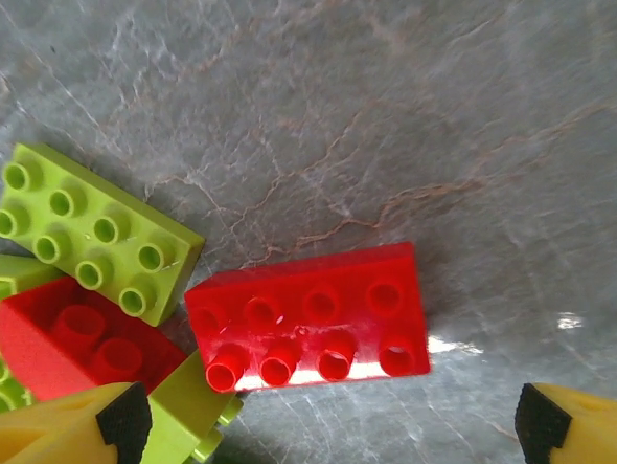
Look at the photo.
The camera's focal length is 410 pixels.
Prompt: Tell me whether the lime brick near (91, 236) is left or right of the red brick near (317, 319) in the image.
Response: left

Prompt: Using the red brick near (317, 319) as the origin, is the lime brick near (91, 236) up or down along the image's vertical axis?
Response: up

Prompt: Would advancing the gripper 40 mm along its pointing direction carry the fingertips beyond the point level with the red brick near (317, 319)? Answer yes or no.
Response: yes

